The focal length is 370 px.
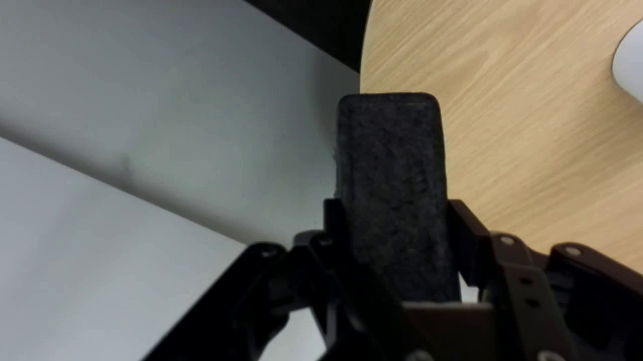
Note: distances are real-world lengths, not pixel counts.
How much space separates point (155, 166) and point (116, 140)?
0.170 ft

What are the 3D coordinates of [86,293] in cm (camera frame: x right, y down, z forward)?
(-20.1, 9.4, 31.2)

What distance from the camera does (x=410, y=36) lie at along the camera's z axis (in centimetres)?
37.2

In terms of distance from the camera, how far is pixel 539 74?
1.264 feet

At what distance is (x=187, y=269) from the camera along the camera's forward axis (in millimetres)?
358

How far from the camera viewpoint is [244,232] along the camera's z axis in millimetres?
445

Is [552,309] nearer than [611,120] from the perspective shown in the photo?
Yes

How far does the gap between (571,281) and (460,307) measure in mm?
44

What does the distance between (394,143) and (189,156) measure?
364mm

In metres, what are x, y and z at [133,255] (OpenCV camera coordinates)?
(-0.177, 0.068, 0.342)

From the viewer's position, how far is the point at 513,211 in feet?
1.622

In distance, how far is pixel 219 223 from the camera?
43.3 centimetres

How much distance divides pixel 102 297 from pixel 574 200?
0.544m

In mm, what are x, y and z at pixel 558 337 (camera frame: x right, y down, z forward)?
(48, 32, 75)

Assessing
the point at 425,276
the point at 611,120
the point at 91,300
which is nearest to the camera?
the point at 425,276

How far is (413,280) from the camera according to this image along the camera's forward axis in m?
0.137

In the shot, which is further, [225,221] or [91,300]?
[225,221]

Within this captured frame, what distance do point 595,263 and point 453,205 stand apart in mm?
54

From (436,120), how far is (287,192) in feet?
1.191

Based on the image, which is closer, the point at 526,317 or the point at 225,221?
the point at 526,317

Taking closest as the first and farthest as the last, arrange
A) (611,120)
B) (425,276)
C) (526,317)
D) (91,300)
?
1. (526,317)
2. (425,276)
3. (91,300)
4. (611,120)

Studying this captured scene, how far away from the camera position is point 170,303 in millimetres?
341

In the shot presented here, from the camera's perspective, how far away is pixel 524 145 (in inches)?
17.18
